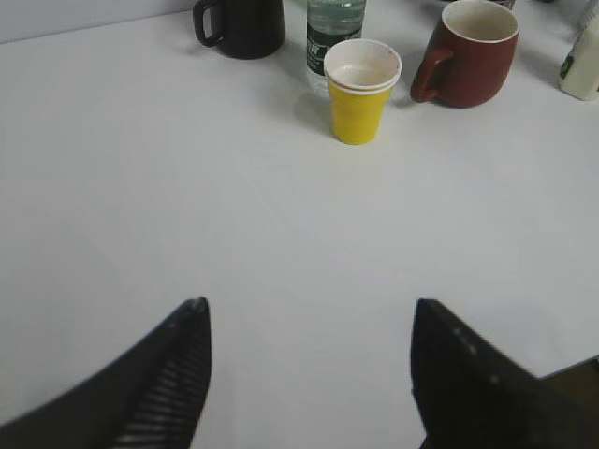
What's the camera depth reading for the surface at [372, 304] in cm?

That's 36 cm.

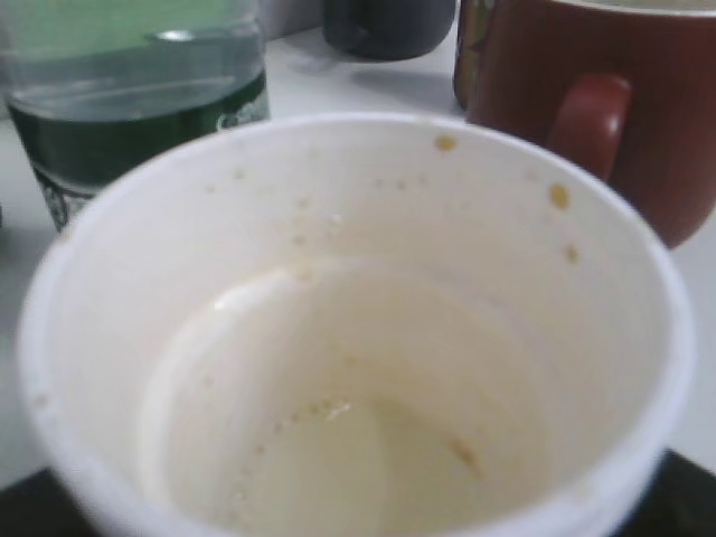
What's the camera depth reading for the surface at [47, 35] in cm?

That's 10 cm.

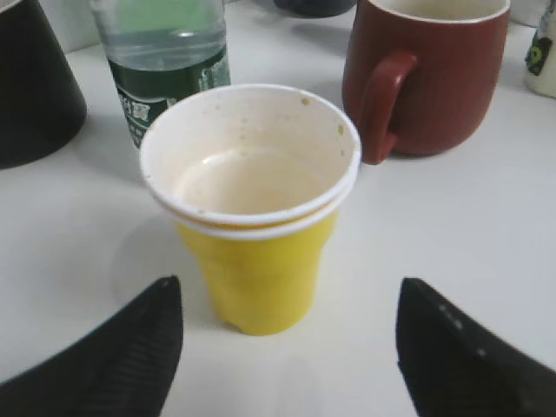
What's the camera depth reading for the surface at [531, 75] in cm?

That's 32 cm.

